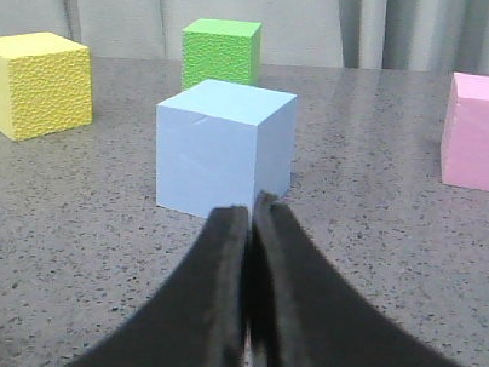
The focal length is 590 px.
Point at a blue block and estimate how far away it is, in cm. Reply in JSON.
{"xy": [225, 133], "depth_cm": 30.5}
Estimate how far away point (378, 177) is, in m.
0.388
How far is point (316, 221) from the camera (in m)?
0.330
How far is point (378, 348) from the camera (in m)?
0.069
